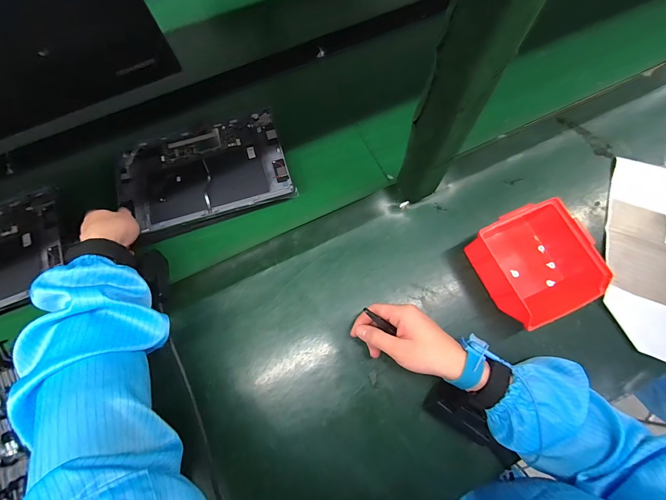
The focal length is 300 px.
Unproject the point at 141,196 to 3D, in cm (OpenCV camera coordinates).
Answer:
(-29.0, -8.1, 45.4)

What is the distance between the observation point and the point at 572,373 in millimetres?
341

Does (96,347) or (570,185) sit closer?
(96,347)

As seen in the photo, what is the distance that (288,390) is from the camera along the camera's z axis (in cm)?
38.7

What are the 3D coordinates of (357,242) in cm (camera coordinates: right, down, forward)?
(3.6, -1.1, 43.9)

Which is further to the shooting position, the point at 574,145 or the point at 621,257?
the point at 574,145

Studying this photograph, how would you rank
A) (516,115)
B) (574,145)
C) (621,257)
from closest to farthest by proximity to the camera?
(621,257) < (574,145) < (516,115)

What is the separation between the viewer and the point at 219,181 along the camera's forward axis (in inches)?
17.99

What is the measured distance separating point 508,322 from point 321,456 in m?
0.30

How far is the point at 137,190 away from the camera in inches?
18.00

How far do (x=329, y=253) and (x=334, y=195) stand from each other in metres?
0.12

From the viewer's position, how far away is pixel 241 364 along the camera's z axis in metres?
0.40

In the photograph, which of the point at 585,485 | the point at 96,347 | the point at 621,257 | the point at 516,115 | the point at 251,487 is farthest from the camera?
the point at 516,115

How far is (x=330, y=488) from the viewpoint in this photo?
1.180 feet

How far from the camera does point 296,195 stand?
1.470 ft

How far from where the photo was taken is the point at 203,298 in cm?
42.9

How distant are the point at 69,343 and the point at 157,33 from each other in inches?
17.05

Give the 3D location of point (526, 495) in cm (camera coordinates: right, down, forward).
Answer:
(20.9, 26.6, 32.3)

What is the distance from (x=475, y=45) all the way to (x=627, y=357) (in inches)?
17.86

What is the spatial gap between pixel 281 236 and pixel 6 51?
1.310 ft

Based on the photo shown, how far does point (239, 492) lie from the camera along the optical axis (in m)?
0.36

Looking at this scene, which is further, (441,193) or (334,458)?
(441,193)

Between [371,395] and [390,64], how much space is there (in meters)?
0.45
